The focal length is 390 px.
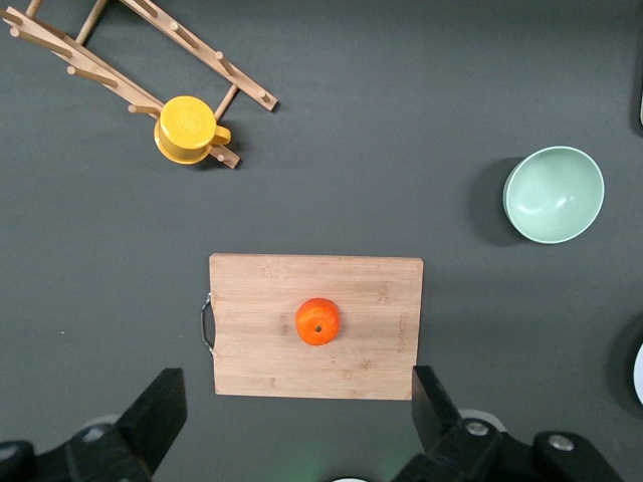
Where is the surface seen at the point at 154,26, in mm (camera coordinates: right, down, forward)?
(-243, -312, 550)

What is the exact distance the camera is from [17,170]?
0.596 m

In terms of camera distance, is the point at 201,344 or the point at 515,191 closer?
the point at 515,191

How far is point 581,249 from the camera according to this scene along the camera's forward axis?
600 millimetres

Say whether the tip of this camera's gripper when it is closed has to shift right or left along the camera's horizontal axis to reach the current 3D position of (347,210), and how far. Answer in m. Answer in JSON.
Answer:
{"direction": "right", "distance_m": 0.045}

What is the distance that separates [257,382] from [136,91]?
474mm

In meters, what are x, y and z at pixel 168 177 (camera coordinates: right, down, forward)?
(-0.239, -0.104, 0.594)

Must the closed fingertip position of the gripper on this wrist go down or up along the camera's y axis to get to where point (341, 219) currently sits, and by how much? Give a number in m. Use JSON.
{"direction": "up", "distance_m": 0.102}

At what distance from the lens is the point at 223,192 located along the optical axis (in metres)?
0.596

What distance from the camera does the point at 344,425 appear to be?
0.661 m

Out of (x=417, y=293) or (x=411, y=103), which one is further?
(x=417, y=293)

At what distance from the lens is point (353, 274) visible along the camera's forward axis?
0.603 m

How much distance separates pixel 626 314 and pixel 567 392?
0.157m

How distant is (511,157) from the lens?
578 millimetres

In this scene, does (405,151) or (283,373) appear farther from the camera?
(283,373)

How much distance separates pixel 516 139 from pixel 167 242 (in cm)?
55.6

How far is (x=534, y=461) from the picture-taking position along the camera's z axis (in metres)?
0.097

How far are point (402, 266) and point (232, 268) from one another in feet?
0.862

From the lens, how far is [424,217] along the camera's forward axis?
1.958ft

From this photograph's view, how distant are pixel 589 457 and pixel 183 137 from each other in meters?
0.488

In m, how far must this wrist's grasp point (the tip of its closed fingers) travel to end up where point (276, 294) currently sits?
0.453

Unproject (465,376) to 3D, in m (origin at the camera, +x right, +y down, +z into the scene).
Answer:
(0.233, 0.216, 0.641)

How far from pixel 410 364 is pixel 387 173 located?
1.005 feet

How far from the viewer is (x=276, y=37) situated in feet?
1.823

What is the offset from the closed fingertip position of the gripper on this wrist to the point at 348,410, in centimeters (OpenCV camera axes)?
(5.0, 21.7, 49.2)
